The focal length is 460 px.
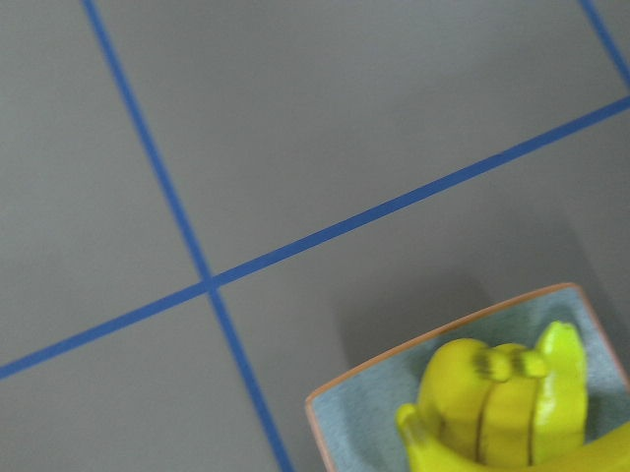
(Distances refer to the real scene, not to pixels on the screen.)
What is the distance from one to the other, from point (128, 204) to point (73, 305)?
10.0 cm

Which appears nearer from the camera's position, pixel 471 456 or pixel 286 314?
pixel 471 456

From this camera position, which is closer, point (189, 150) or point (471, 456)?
point (471, 456)

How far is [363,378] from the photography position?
317 mm

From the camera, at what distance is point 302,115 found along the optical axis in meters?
0.39

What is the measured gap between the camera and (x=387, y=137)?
38.8cm

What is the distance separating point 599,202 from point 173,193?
1.170 feet

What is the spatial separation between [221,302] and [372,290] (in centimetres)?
12.7

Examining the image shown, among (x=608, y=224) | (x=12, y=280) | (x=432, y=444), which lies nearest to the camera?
(x=432, y=444)

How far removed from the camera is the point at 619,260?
1.211 ft

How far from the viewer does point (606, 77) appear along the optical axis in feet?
1.25

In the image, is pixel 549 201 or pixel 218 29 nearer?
pixel 549 201

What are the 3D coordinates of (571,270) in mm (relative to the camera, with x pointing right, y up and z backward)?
(208, -27, -371)

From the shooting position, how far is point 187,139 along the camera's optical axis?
399 mm

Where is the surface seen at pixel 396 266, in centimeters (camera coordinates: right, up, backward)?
(6.7, -2.4, -38.0)

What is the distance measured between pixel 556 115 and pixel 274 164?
0.24m

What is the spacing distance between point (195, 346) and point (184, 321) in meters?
0.02

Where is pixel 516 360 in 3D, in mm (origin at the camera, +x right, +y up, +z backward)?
(123, -75, -280)

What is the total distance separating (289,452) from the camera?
1.230ft

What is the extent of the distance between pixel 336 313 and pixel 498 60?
0.25 meters

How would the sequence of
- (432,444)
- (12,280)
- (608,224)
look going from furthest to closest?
(12,280), (608,224), (432,444)

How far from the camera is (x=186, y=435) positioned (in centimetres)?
38.1

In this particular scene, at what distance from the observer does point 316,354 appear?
37.9 cm
